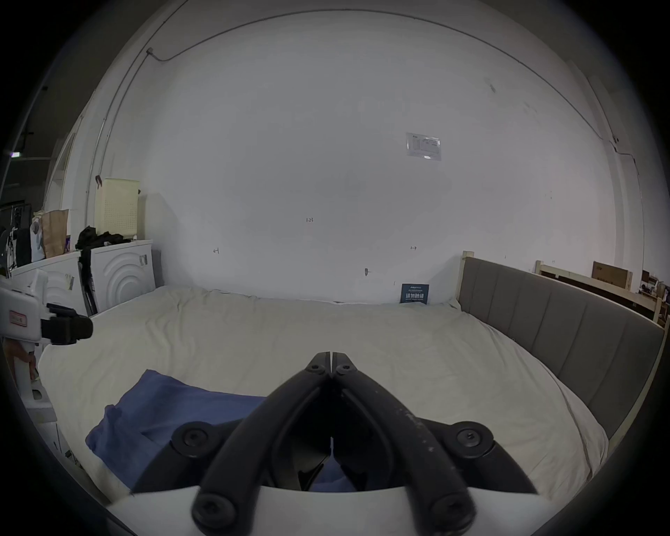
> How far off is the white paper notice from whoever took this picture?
38.5 inches
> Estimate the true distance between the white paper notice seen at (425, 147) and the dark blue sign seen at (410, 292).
35.6 inches
